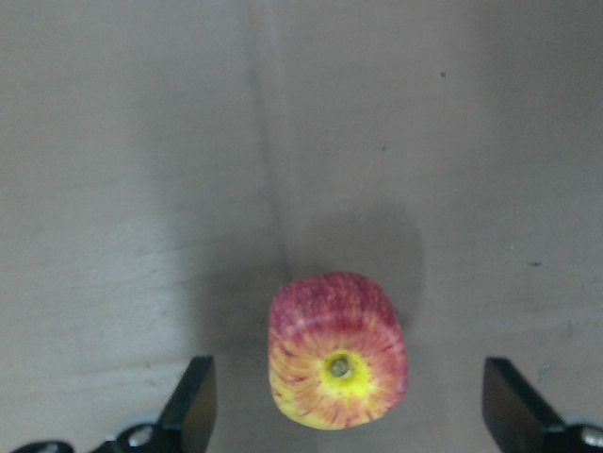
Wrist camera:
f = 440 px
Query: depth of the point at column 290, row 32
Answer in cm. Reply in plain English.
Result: The distance from the camera to the point at column 290, row 32 is 28.2 cm.
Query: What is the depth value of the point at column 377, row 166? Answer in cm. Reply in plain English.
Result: Relative to the camera, the point at column 377, row 166 sits at a depth of 28.9 cm.
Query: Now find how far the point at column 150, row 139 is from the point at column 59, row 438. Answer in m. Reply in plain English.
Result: The estimated distance from the point at column 150, row 139 to the point at column 59, row 438 is 0.212 m.
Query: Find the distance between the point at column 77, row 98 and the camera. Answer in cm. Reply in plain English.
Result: From the lens, the point at column 77, row 98 is about 27.1 cm away.
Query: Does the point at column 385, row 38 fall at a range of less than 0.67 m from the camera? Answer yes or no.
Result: Yes.
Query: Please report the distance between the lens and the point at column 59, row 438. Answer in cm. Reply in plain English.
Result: The point at column 59, row 438 is at a depth of 29.5 cm.
